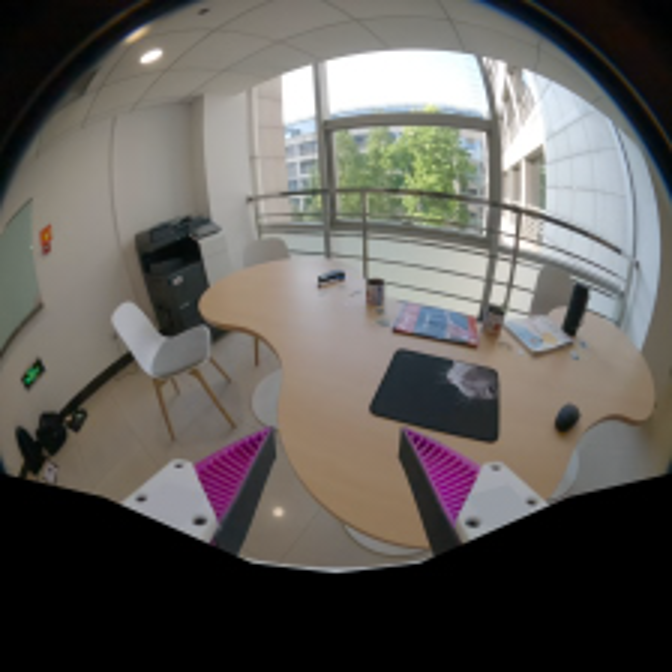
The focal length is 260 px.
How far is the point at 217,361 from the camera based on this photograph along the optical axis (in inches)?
78.03

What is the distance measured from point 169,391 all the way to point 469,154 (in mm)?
2947

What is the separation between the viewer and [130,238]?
1.714 m

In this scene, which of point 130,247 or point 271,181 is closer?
point 130,247

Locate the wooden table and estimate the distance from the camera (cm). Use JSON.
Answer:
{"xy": [316, 376], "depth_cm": 65.9}

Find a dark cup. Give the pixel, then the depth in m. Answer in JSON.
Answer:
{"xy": [376, 295], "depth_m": 0.942}

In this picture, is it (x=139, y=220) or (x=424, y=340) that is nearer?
(x=424, y=340)

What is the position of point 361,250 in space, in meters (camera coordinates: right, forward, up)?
(0.230, 2.319, 0.777)

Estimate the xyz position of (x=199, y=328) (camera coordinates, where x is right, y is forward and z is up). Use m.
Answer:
(-0.844, 1.466, 0.041)

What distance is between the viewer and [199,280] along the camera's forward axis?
187.0cm

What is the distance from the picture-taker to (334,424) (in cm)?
52.7

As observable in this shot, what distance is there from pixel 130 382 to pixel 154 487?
2.462 metres

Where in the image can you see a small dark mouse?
(568,418)

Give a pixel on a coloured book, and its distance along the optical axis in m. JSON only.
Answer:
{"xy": [430, 322], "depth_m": 0.835}

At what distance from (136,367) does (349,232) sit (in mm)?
2405

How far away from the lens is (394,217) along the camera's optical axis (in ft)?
6.631

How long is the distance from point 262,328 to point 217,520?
2.781ft

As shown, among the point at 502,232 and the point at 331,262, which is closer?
the point at 331,262

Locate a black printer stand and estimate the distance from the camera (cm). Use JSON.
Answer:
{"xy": [178, 271], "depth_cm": 168.5}

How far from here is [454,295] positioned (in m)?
2.026

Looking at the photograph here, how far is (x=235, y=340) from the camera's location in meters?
2.233

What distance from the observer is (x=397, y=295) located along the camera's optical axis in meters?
2.361

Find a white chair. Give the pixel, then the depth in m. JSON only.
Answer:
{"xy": [166, 349], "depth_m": 1.317}
